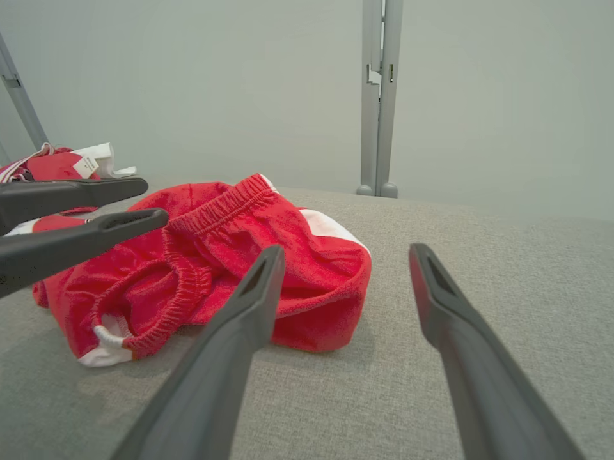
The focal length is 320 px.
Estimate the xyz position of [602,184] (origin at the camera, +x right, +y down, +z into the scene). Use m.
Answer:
(0.609, -0.093, 0.581)

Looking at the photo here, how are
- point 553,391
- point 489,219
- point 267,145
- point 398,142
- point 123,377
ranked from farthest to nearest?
1. point 267,145
2. point 398,142
3. point 489,219
4. point 123,377
5. point 553,391

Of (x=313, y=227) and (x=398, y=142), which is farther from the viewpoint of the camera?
(x=398, y=142)

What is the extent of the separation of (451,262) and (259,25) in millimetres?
591

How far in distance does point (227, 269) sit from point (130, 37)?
2.437 ft

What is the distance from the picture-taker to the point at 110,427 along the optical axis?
0.187 metres

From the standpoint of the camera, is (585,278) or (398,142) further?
(398,142)

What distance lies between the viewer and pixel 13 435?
0.625ft

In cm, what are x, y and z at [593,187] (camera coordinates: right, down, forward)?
(59.6, -8.9, 58.8)

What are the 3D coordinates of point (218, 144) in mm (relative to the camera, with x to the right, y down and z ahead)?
(-213, -210, 784)

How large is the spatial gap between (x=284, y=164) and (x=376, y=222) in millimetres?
452

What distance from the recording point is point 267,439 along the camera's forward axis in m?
0.173

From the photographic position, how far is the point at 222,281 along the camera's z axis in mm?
227

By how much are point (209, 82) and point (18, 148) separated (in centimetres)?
62.8

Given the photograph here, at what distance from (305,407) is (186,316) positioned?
0.315 feet

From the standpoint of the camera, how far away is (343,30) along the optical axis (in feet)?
1.886

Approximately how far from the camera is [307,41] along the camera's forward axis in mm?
604

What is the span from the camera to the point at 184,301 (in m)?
0.210

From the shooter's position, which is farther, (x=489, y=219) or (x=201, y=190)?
(x=489, y=219)

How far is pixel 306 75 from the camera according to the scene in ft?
2.090

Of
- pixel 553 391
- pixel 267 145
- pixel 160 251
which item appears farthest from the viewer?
pixel 267 145

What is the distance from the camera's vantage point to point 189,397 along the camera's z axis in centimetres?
6.0
